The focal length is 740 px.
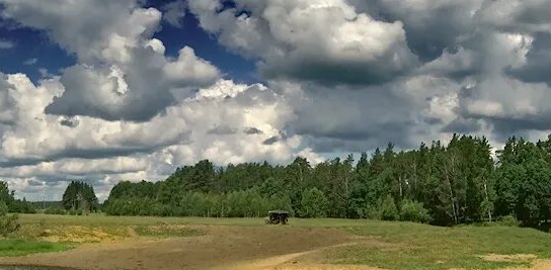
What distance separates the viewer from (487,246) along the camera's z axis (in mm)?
68179

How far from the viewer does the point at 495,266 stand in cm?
5500

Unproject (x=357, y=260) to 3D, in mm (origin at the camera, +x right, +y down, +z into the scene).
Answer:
(6070, 9494, 57013)

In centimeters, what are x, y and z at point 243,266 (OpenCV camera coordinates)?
(-266, 1069, 6037)

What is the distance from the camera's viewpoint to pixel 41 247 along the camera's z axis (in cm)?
7760

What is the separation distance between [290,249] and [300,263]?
2080 centimetres

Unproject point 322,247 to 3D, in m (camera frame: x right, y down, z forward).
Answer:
(4.69, 11.48, 76.60)

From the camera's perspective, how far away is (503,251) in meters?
64.1

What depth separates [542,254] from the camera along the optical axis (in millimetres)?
62901

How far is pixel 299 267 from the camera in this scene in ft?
180

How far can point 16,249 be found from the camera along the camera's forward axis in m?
75.5

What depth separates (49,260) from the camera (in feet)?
225

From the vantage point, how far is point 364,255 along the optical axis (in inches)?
2392
